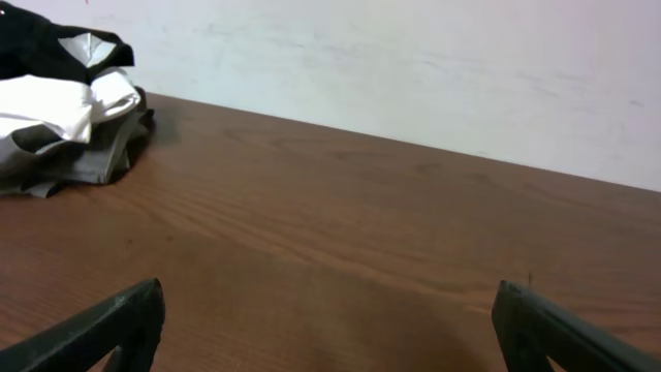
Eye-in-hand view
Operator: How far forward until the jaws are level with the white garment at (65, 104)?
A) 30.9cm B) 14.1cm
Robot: A)
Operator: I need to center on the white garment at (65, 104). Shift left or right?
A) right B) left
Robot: B)
